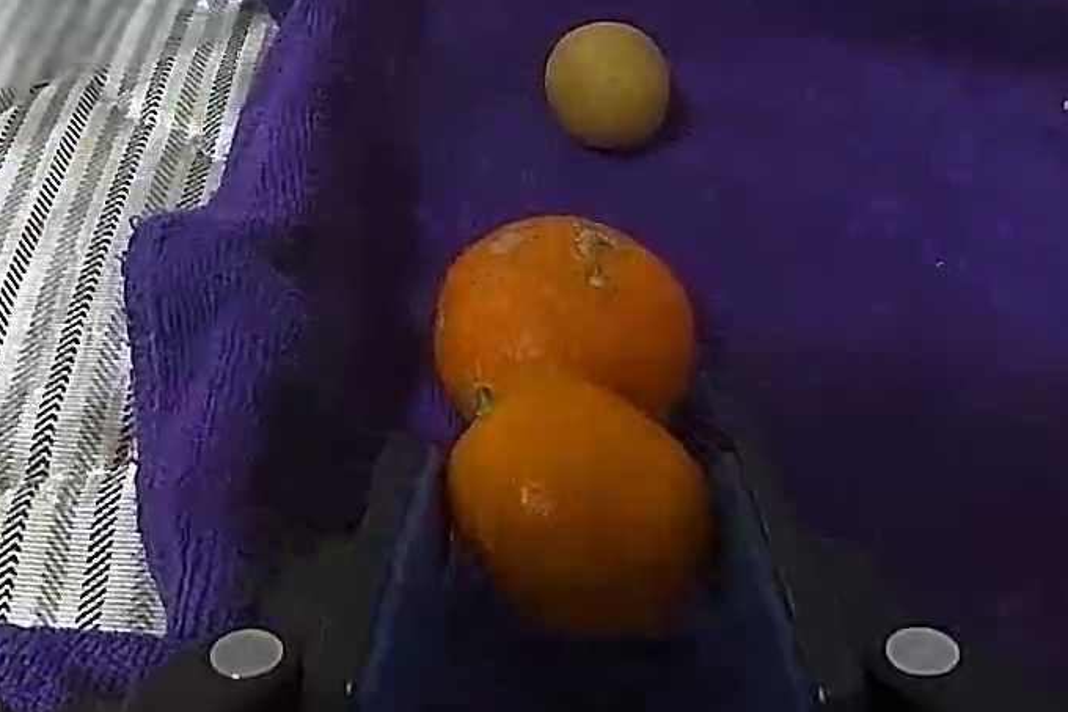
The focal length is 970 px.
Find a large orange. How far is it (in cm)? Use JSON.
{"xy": [581, 299], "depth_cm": 14.1}
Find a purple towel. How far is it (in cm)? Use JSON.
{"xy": [1009, 327], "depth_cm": 19.3}
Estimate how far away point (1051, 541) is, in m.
0.157
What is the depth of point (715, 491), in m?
0.111
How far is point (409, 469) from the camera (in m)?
0.109
